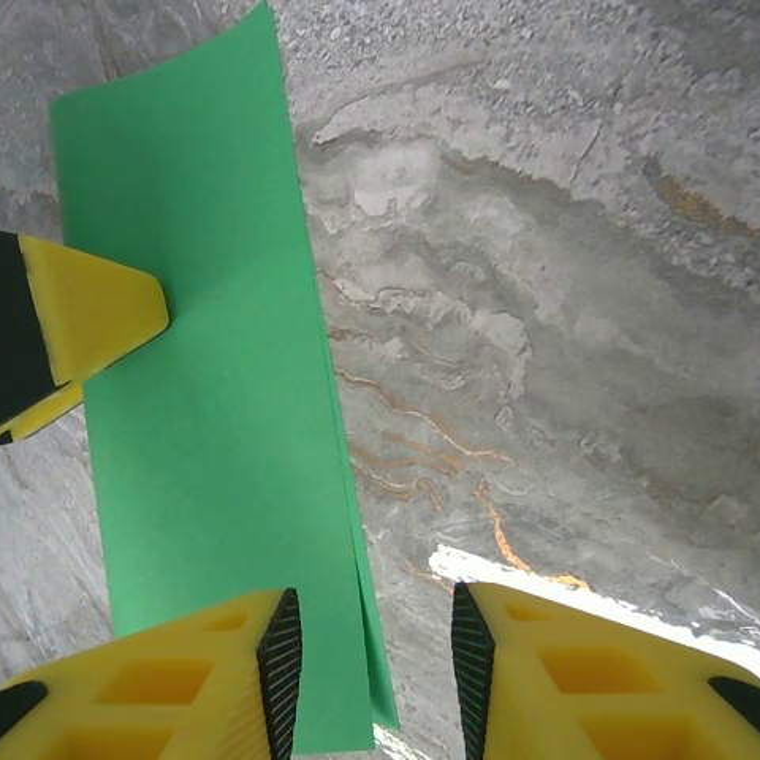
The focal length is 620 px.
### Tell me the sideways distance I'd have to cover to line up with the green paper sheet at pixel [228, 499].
4.1 centimetres left, approximately.

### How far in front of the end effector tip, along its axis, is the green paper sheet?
7.7 centimetres from the fingertips.

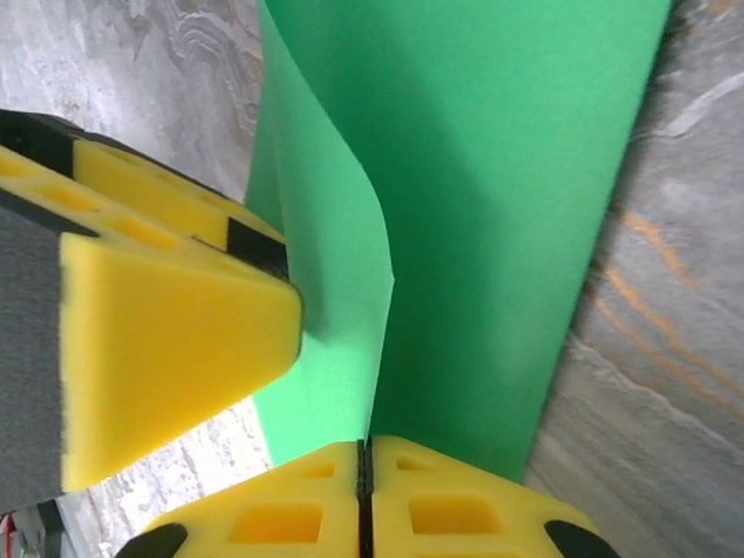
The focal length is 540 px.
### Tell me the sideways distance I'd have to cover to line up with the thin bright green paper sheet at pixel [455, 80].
1.5 centimetres right, approximately.

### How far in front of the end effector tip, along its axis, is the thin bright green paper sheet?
2.2 centimetres from the fingertips.

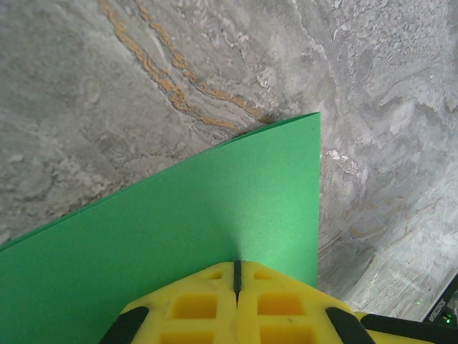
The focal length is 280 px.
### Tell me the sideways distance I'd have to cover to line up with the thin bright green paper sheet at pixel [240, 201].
0.1 centimetres right, approximately.

